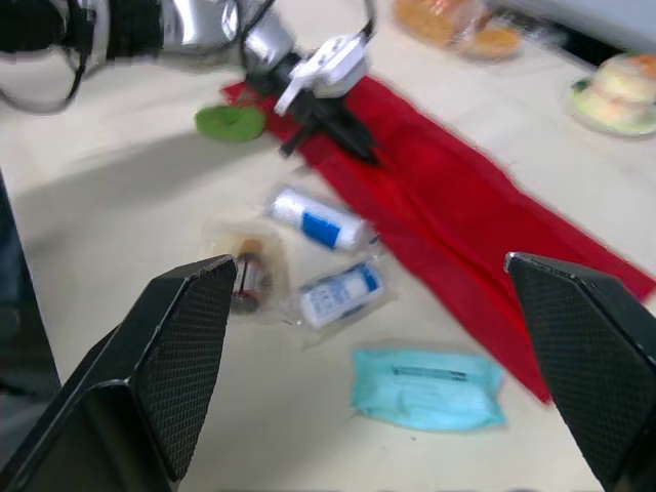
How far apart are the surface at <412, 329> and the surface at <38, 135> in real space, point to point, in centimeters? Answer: I get 41.9 cm.
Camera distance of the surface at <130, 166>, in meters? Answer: It's 0.395 m away.
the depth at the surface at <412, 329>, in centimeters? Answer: 31.1 cm, roughly.
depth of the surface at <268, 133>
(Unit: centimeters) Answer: 45.1 cm or so.
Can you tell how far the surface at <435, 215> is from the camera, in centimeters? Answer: Around 38.8 cm.
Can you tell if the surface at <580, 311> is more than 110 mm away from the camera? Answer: No
